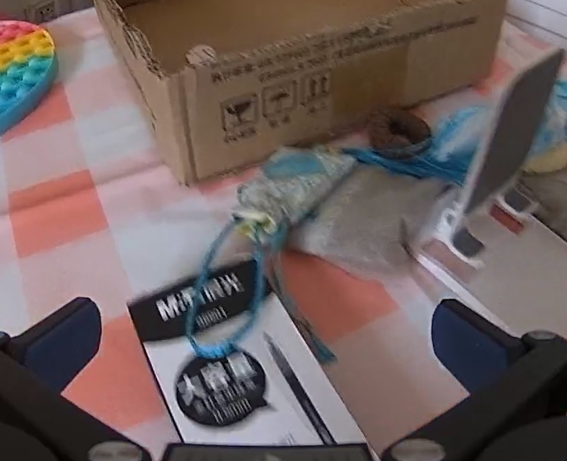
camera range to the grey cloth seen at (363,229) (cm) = 25
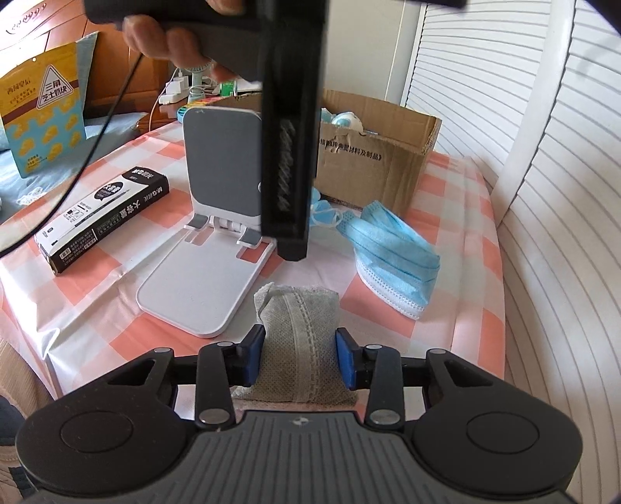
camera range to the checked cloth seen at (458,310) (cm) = 20
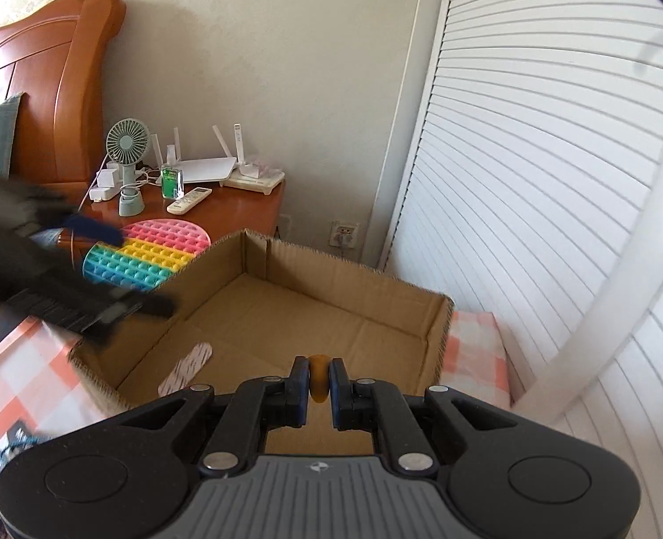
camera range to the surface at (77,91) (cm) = 54
